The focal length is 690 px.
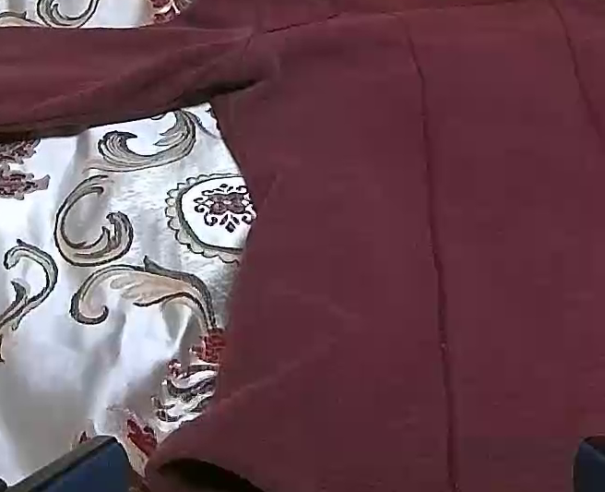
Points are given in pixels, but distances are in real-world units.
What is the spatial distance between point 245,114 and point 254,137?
2.7cm

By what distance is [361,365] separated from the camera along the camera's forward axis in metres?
0.27

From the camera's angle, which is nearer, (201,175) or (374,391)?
(374,391)

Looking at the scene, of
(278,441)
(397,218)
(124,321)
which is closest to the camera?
(278,441)

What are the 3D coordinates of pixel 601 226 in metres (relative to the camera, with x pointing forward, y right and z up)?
(0.356, 0.164, 0.012)

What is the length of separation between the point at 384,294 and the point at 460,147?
0.437ft

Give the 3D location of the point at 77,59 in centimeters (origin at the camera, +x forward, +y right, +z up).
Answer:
(43.6, -15.2, 12.5)

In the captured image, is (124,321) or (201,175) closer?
(124,321)

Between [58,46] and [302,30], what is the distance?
17.1cm

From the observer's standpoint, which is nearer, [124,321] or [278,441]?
[278,441]

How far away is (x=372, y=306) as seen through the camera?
0.992 ft

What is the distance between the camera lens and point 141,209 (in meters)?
0.37

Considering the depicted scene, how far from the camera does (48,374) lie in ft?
0.94

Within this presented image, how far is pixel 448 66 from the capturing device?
452mm

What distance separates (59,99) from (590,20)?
0.39 metres

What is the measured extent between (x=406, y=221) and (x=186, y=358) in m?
0.13

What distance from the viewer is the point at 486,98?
0.43m

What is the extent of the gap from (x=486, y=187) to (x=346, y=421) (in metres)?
0.18

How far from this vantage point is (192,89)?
45.2cm

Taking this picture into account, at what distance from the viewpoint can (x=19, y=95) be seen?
0.40m

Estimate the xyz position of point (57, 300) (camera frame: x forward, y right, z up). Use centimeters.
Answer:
(32.3, -12.0, -2.6)

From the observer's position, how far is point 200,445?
0.743 ft

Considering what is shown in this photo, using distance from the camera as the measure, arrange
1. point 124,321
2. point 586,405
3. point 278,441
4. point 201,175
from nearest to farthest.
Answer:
1. point 278,441
2. point 586,405
3. point 124,321
4. point 201,175
